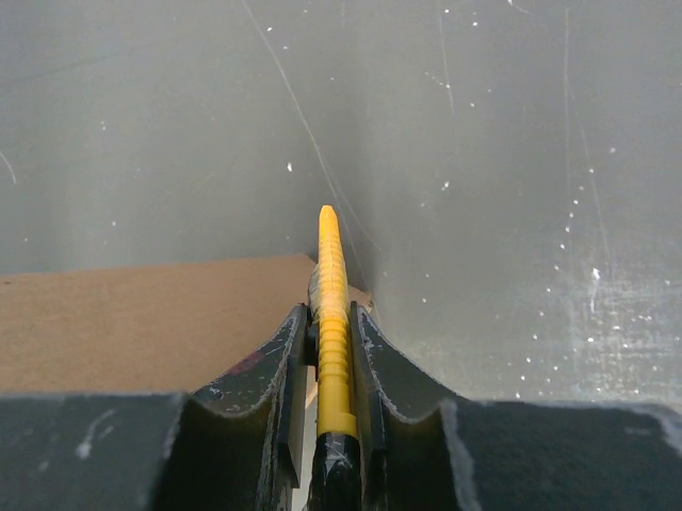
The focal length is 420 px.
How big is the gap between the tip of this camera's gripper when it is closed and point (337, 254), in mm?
22

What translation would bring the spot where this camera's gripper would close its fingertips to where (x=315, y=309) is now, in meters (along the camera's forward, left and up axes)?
(-0.014, 0.004, 0.004)

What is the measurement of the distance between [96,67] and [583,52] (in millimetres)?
383

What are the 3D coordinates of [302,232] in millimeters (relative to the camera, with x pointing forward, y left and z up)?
(307, 28, 19)

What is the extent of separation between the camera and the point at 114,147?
35.8 centimetres

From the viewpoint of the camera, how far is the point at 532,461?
3.3cm

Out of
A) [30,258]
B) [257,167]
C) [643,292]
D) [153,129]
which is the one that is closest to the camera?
[643,292]

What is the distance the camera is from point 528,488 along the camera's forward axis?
3.3cm

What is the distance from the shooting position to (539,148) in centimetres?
25.9

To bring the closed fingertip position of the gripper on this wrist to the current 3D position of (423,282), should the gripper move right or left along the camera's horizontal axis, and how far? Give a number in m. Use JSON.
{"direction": "right", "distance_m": 0.059}

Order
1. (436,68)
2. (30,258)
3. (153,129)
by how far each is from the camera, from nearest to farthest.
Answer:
(436,68) < (153,129) < (30,258)

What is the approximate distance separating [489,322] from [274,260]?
0.14 metres

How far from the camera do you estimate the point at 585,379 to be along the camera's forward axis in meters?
0.25

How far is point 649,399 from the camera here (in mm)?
242

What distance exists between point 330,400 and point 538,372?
8.06 inches

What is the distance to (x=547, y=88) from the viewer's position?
25.8 centimetres

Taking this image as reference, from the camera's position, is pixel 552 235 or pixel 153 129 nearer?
pixel 552 235

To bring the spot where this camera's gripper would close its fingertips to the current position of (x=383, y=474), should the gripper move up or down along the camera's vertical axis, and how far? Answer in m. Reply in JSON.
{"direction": "down", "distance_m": 0.020}

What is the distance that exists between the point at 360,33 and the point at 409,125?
77mm

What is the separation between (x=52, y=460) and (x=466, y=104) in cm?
28.8

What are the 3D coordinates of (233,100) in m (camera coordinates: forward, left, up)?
(0.324, 0.083, 0.123)

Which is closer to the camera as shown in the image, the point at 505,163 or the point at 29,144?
the point at 505,163

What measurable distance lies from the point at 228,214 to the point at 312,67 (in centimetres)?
12.7

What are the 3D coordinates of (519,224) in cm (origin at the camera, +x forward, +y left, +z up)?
(26.3, -11.3, 2.2)

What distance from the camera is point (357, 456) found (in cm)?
9.3

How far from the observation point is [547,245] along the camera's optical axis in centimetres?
25.8

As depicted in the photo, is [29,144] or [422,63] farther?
[29,144]
